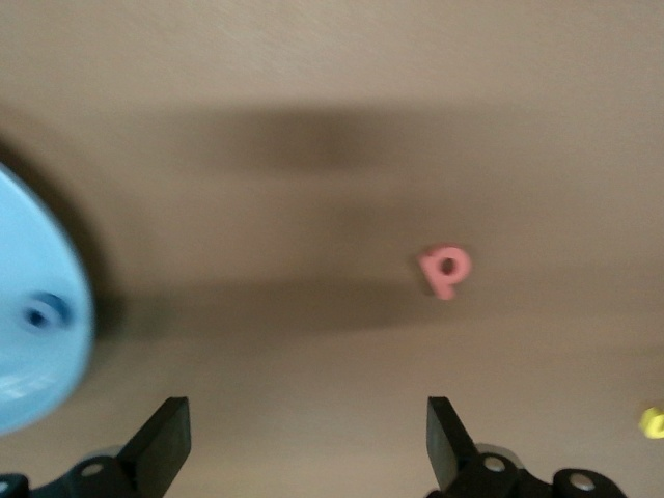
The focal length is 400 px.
As the crow flies, the blue plate at (32, 342) to the spot at pixel (480, 160) is 27.6 centimeters.
Between the spot at pixel (91, 346) and the spot at pixel (636, 465), the nearer to the camera turns out to be the spot at pixel (91, 346).
In this image, the depth of the blue plate at (32, 342) is roughly 23.3 centimeters.
